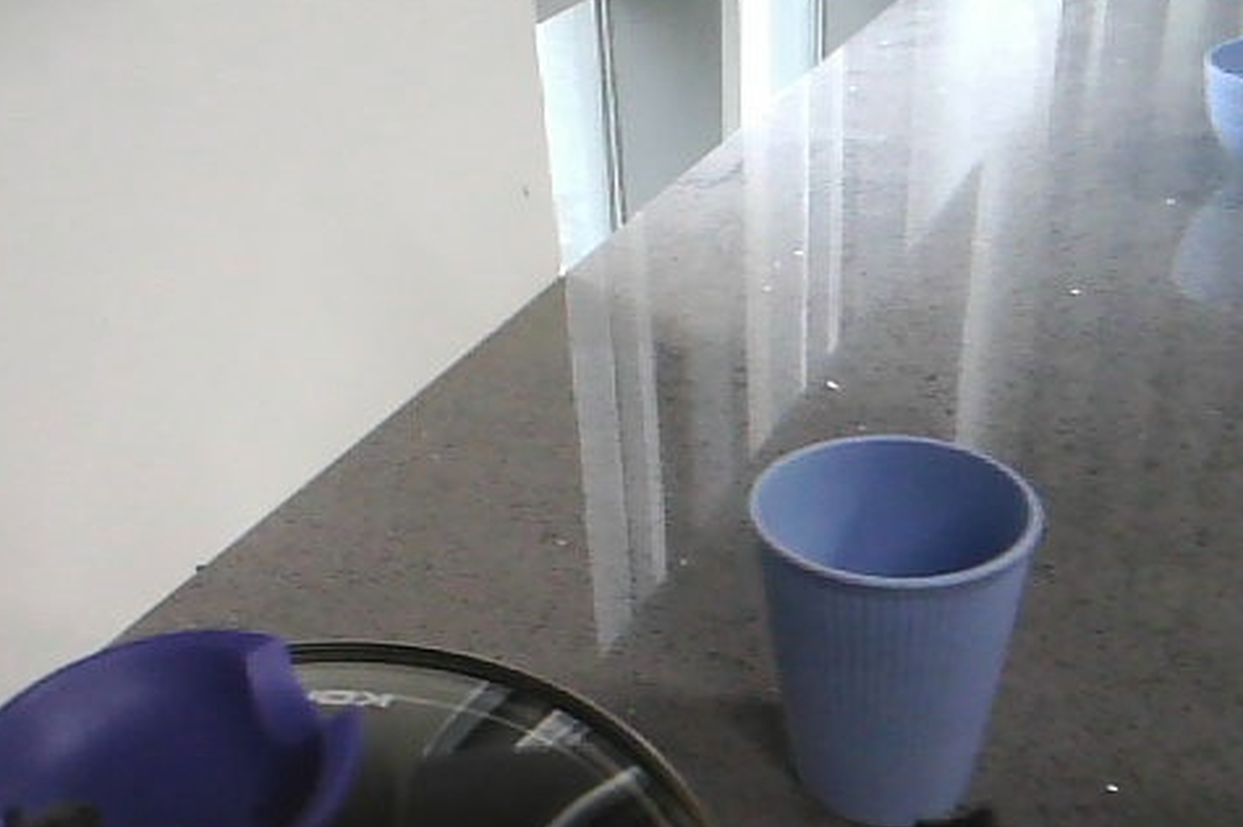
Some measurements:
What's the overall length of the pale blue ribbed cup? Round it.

12 centimetres

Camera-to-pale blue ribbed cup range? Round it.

42 centimetres

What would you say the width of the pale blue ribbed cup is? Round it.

7 centimetres

